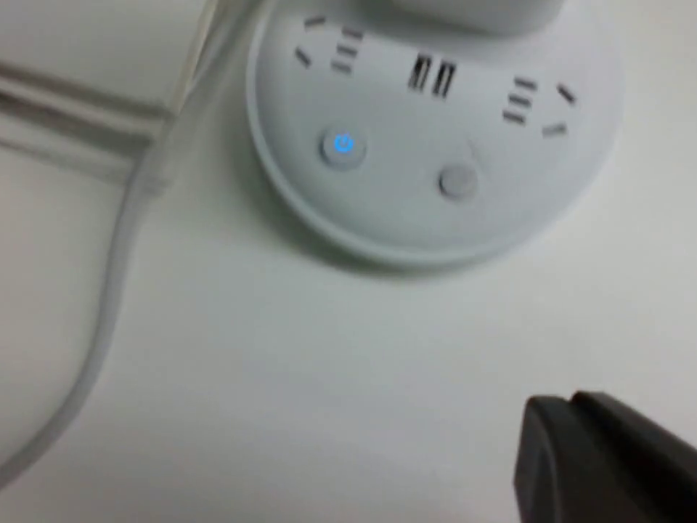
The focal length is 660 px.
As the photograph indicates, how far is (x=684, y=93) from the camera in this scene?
26.1 cm

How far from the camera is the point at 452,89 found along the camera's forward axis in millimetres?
237

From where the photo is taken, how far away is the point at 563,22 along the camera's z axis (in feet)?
0.78

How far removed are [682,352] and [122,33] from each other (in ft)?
0.78

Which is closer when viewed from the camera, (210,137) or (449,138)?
(449,138)

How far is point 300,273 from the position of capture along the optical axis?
260mm

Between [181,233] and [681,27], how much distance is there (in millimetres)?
211

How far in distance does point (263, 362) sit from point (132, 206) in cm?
8.1

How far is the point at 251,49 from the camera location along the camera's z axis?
0.799 feet

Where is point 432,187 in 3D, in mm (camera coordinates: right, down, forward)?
(30, -26, 234)

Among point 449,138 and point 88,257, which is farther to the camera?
point 88,257

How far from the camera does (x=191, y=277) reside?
261 mm

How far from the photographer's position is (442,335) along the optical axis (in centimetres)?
25.5

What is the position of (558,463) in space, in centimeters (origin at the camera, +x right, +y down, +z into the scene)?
(2.8, 2.7, 8.9)

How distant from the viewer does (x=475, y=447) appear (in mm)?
250

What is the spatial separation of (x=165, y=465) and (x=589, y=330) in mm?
171

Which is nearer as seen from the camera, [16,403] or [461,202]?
[461,202]

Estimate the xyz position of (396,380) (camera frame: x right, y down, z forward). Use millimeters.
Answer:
(19, 46, 254)

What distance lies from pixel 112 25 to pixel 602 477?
0.22 m

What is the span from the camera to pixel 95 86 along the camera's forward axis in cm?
23.3

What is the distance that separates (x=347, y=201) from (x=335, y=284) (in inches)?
1.53
